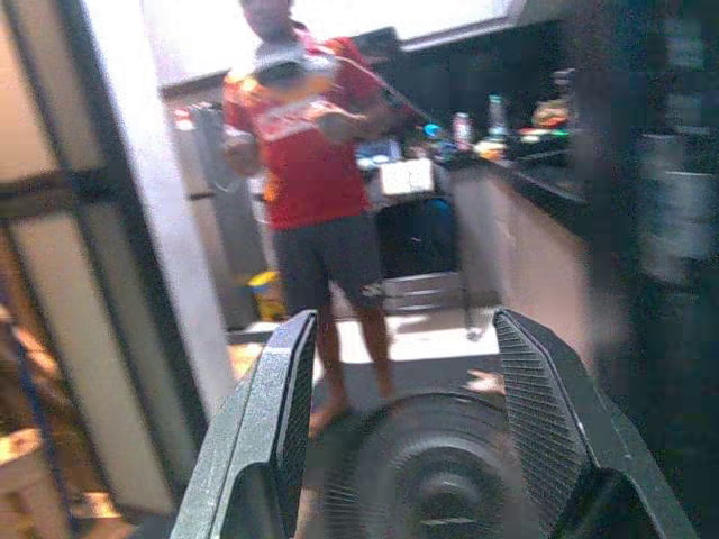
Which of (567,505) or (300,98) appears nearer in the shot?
(567,505)

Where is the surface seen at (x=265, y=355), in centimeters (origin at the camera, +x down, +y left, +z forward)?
(1.7, 1.8, 8.5)

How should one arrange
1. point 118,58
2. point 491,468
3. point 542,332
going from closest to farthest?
point 542,332 → point 491,468 → point 118,58

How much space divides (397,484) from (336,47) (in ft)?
3.665

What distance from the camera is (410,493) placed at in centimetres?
59.4

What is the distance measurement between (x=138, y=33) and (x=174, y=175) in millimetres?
394

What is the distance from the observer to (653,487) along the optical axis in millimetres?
66

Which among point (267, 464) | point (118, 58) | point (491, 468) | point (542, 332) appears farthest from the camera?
point (118, 58)

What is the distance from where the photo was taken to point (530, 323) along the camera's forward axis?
3.97 inches

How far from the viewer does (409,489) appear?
59.6 cm

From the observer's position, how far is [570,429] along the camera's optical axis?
7.3 centimetres

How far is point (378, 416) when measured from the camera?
60.7 centimetres

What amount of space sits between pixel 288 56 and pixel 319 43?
0.355ft

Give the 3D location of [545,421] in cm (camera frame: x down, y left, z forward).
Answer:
(2.9, -3.4, 8.3)

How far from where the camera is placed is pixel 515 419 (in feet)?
0.323

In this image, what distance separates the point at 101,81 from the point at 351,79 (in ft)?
2.038

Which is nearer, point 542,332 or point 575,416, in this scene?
point 575,416

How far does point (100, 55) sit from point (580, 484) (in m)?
1.298

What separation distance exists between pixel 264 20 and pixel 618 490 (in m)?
1.374

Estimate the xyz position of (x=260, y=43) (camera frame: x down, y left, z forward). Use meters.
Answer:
(-0.626, 0.282, 1.270)

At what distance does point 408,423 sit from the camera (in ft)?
1.989

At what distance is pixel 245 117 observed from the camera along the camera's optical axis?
131.3 centimetres

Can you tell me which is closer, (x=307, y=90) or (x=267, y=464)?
(x=267, y=464)
